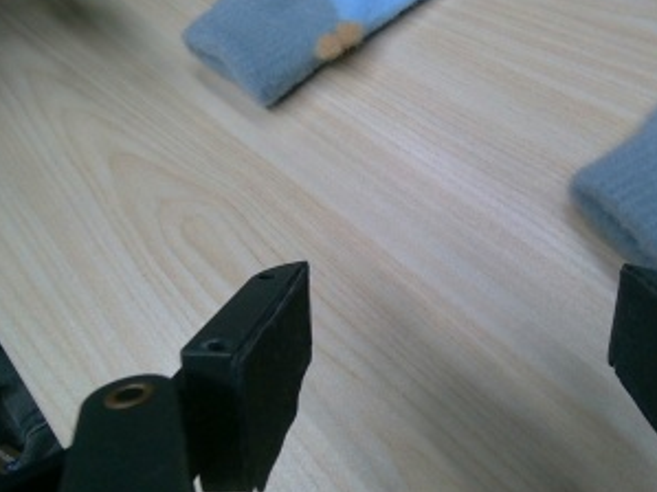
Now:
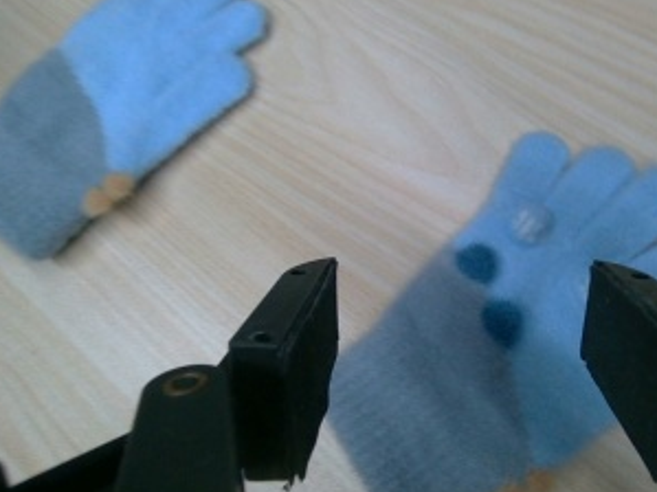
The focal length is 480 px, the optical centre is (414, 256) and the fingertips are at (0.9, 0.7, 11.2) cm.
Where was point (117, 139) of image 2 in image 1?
out of view
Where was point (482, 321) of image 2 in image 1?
out of view
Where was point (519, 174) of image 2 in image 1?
out of view
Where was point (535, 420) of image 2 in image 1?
out of view
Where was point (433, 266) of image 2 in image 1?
out of view
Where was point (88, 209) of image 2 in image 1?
[320, 52]
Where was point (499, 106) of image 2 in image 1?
out of view
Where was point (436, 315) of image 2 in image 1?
out of view
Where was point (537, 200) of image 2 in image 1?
out of view
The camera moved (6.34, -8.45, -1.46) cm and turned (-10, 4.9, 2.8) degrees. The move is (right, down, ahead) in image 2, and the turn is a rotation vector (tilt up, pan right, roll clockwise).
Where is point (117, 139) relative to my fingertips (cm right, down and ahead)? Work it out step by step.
Same point in image 1: out of view, so can't triangulate
Depth by eye ≈ 17.6 cm
Right of the camera ≈ -11.0 cm
Down from the camera ≈ -4.4 cm
Offset = (right, down, depth) − fingertips = (-11.0, -4.4, 17.6) − (0.9, 0.7, 11.2) = (-11.9, -5.1, 6.4) cm
Between the fingers? no
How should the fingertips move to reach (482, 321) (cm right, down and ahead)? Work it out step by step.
Same point in image 1: out of view, so can't triangulate
Depth by eye ≈ 14.0 cm
Right of the camera = (x − centre x) × depth / focal length = (482 − 414) × 14.0 / 480 = 2.0 cm
Down from the camera = (y − centre y) × depth / focal length = (321 − 256) × 14.0 / 480 = 1.9 cm
Offset = (right, down, depth) − fingertips = (2.0, 1.9, 14.0) − (0.9, 0.7, 11.2) = (1.1, 1.2, 2.8) cm
Between the fingers? no
